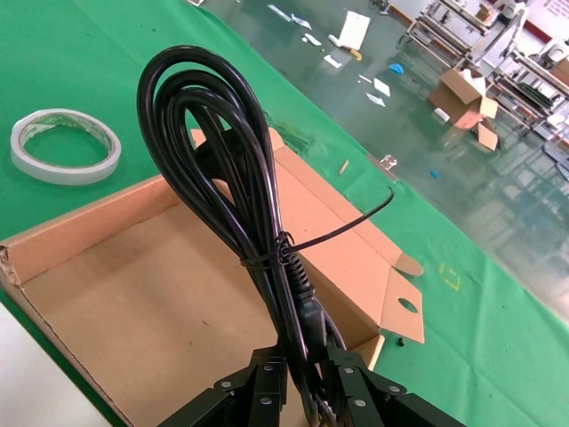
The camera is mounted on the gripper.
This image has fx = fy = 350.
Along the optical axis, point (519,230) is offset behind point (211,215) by 10.0ft.
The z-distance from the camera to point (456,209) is 9.1ft.
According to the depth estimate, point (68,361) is 0.8ft from the camera.
